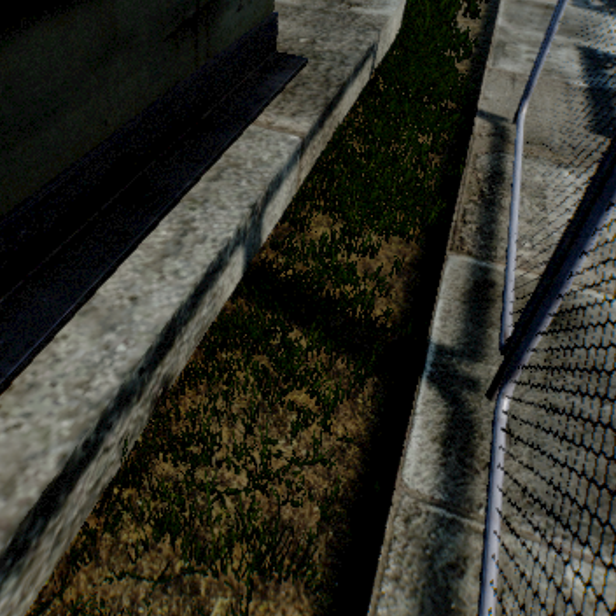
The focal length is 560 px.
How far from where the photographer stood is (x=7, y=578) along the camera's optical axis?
6.65 feet

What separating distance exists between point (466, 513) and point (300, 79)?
12.5 ft

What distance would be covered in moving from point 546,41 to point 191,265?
4.24 meters

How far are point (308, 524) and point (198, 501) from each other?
1.81 ft

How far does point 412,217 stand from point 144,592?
318cm

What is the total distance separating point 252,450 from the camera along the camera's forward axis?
110 inches

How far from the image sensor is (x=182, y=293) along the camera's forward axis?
2.86 meters

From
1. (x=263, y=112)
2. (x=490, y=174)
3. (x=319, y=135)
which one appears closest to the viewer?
(x=263, y=112)

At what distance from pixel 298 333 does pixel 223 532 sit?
1.35 metres

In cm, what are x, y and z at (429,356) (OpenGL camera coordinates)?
(72, -27, -343)

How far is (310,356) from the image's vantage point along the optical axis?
11.7 ft

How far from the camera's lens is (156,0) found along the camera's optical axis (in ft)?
10.3

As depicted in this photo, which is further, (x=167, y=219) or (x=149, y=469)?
(x=167, y=219)

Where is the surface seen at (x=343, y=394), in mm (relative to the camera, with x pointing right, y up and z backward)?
(198, -482, -3277)

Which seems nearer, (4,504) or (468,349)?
(4,504)

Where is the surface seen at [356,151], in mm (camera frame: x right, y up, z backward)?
(443, 1490, -5181)

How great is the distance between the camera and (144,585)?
2540 millimetres

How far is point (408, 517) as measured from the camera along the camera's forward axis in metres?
2.72

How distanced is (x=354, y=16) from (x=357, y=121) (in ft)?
5.71

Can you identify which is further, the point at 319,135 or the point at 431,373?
the point at 319,135

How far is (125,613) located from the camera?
2456 millimetres

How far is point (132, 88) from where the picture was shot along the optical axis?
3.19 m

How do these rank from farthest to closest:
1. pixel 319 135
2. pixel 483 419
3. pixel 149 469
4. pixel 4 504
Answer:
pixel 319 135 → pixel 483 419 → pixel 149 469 → pixel 4 504
